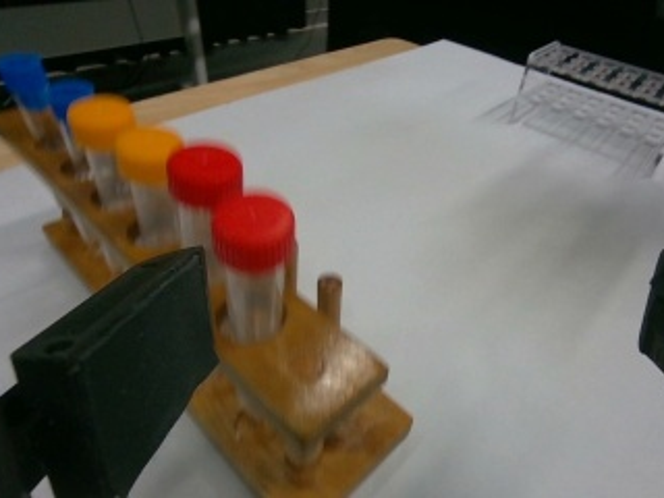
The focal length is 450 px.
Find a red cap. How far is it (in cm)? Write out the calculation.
Pixel: (254, 218)
Edges: (212, 233), (293, 233)
Apparent size = 293 − 212 = 81 px
Real size ≈ 2.0 cm
Distance = focal length × real size ÷ apparent size = 450 × 2.0 ÷ 81 = 11.1 cm
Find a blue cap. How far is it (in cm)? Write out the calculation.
Pixel: (19, 67)
Edges: (9, 89), (44, 71)
Apparent size = √((44 − 9)² + (89 − 71)²) = 39 px
Real size ≈ 1.6 cm
Distance = focal length × real size ÷ apparent size = 450 × 1.6 ÷ 39 = 18.5 cm
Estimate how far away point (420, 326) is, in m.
0.263
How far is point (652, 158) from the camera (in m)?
0.445
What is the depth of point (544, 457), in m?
0.211
